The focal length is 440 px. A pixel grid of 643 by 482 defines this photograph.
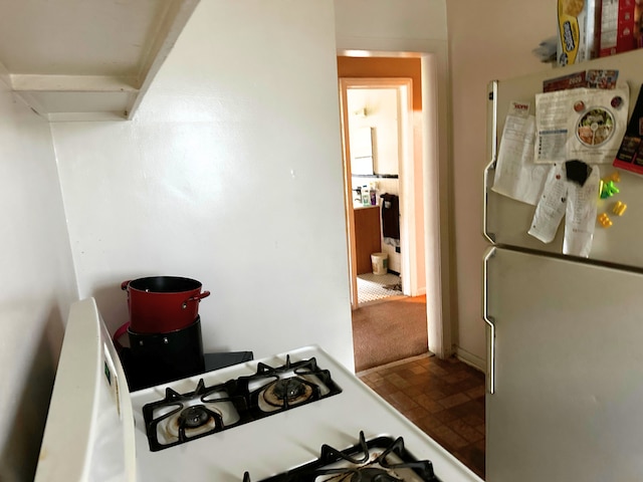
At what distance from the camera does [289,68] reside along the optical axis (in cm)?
176

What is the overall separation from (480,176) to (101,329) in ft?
7.56

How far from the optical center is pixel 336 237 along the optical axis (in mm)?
1939

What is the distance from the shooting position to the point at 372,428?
957mm

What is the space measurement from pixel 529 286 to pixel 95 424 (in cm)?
140

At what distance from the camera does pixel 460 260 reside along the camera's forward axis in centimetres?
286

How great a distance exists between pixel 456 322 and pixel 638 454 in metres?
1.77

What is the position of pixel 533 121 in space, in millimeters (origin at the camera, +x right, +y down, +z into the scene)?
(683, -386, 1406)

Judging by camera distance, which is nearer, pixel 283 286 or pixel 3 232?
pixel 3 232

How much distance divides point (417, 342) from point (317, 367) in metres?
2.23

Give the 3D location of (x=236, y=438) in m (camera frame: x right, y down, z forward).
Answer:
(-0.18, 0.43, 0.94)

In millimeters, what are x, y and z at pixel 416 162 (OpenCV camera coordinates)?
(890, -740, 4105)

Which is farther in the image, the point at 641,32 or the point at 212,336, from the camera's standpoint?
the point at 212,336

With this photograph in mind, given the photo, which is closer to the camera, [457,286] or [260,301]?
[260,301]

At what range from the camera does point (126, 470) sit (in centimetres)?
54

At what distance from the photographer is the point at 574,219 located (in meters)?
1.31

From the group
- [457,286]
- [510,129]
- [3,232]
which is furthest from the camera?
[457,286]

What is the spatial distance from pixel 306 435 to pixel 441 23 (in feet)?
8.38

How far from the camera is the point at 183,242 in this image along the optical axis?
1.68 meters

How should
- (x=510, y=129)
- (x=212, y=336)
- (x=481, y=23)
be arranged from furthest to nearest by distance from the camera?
(x=481, y=23)
(x=212, y=336)
(x=510, y=129)

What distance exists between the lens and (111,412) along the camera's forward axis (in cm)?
61

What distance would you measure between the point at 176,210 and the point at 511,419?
1.49 meters

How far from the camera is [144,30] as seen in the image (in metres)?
0.64
